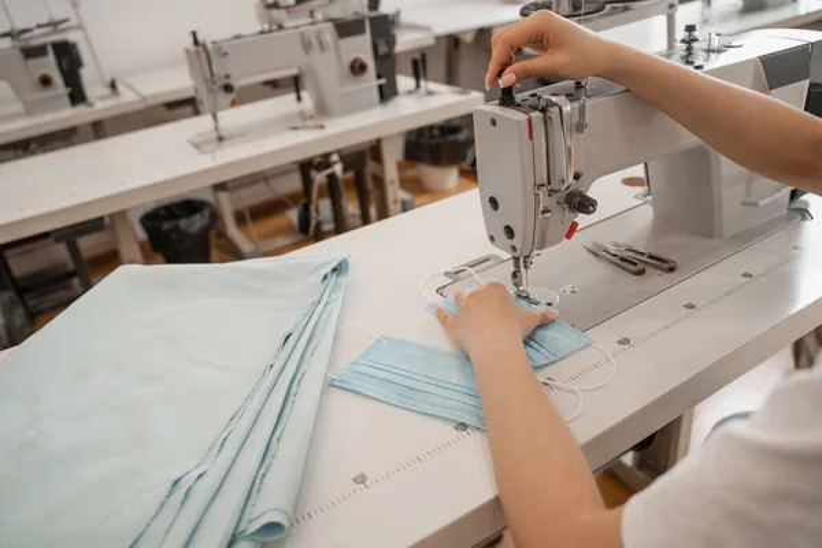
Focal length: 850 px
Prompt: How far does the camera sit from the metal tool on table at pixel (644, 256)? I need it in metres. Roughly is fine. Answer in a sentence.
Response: In this image, the depth of the metal tool on table at pixel (644, 256) is roughly 1.2 m.

